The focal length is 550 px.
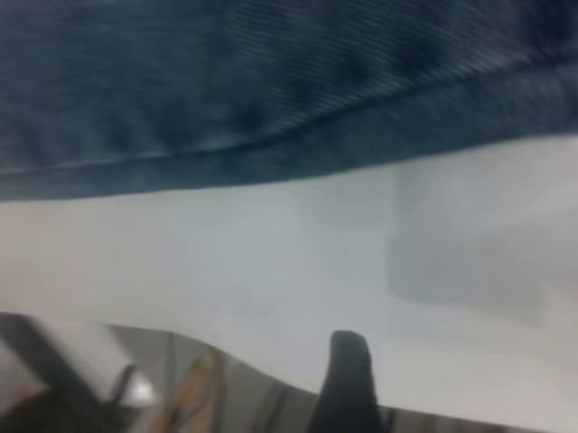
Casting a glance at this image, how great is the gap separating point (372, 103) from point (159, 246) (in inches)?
3.79

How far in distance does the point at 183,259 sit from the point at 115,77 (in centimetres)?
7.0

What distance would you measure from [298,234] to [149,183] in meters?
0.042

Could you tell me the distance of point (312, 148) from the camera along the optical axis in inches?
4.68

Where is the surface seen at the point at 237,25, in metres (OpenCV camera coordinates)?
(-0.009, -0.037, 0.105)

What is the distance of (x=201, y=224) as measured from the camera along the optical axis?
163mm

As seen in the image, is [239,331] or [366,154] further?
[239,331]

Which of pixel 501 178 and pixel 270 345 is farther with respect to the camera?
pixel 270 345

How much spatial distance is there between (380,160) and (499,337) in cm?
6.2

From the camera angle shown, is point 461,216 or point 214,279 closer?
point 461,216

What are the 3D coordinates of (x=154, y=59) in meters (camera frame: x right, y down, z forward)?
(-0.027, -0.034, 0.116)

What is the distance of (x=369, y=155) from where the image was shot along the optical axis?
0.118 m

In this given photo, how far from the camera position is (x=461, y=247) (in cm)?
13.2

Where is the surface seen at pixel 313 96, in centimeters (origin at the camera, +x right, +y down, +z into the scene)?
(0.6, -2.5, 10.8)

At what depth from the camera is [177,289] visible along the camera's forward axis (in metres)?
0.189

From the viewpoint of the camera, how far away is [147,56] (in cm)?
11.7

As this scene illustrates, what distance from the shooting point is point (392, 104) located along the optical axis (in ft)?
0.350

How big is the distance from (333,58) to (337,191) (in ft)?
0.134

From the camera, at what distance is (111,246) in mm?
188

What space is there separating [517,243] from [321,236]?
48 mm

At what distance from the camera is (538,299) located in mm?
132
